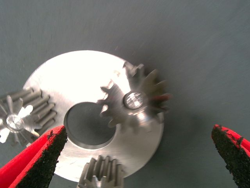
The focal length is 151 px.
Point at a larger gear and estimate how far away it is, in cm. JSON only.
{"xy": [134, 100], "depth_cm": 10.2}
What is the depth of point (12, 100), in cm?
10.6
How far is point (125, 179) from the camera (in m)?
0.167
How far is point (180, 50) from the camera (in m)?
0.127
